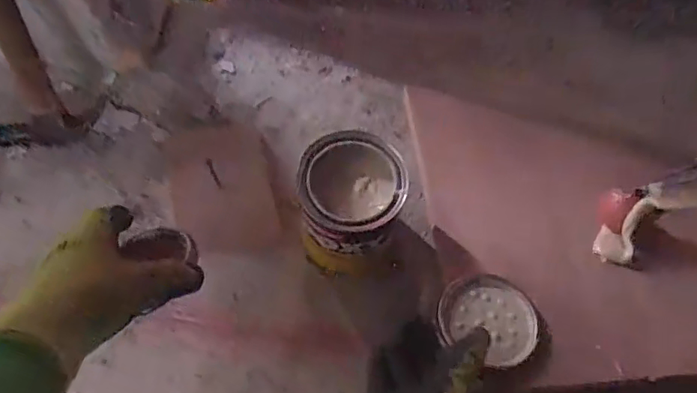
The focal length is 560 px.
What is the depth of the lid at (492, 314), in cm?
52.1
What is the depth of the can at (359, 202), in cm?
57.6
